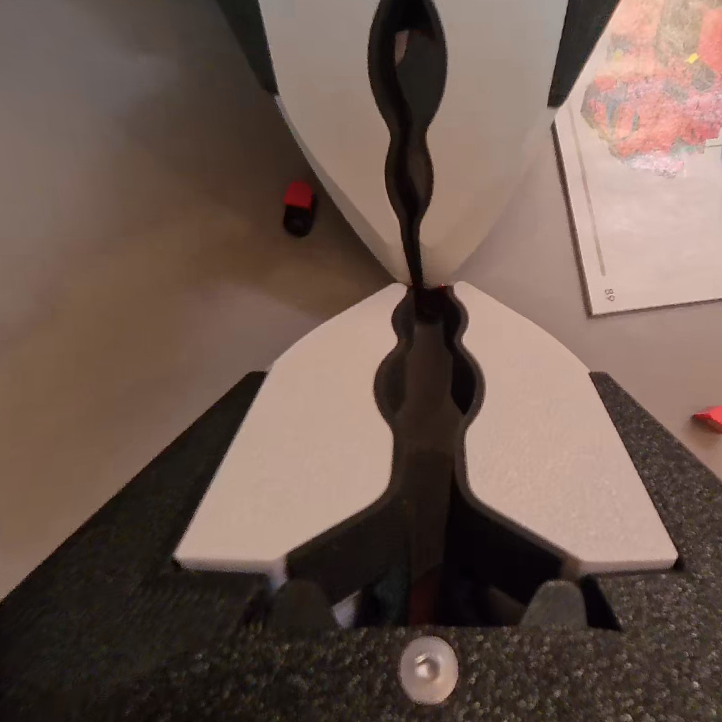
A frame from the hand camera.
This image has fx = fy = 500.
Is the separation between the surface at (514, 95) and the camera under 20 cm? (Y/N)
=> Y
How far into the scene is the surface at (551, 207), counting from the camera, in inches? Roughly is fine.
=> ~6 in
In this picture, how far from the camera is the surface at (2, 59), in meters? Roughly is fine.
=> ~0.18 m
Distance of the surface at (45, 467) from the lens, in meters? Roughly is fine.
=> ~0.16 m
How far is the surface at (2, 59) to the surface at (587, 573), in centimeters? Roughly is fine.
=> ~22 cm
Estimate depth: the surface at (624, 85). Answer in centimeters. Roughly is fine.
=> ~14 cm
